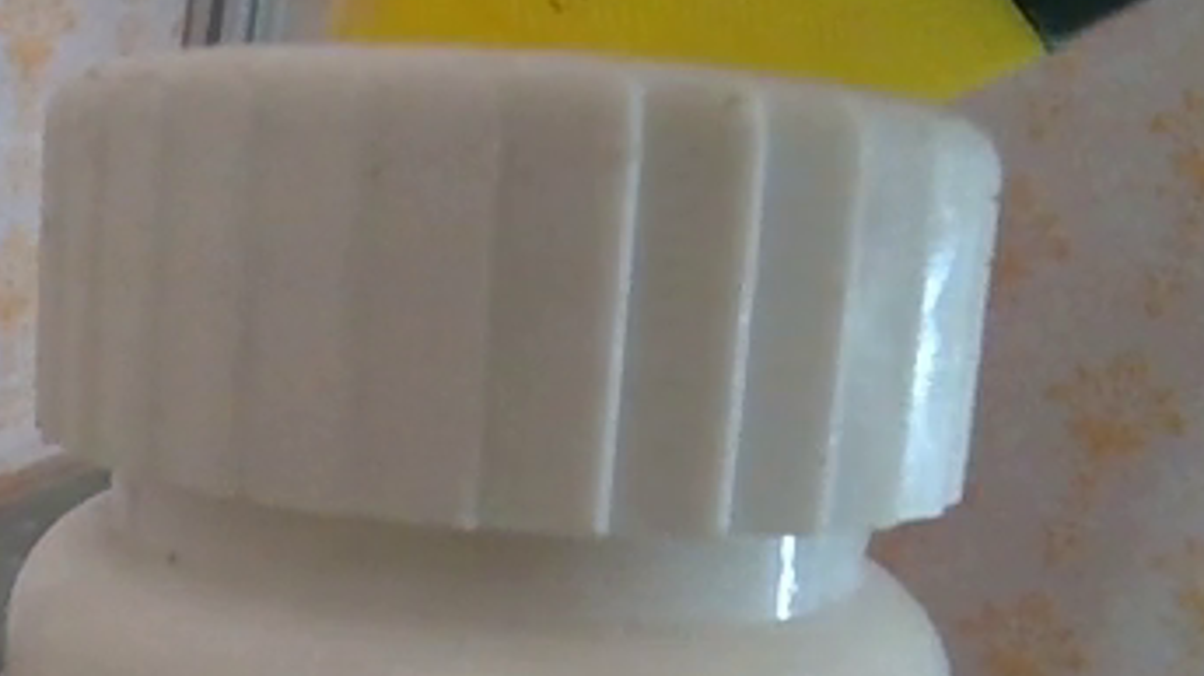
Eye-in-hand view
Q: To group a napkin with the ribbed white cap seen at (365, 281), which side of the photo, left or right, should it be placed on?
A: left
Q: Suppose another picture is butted against this photo's right edge. Is the ribbed white cap seen at (365, 281) nearer that shared border than the opposite edge?
A: no
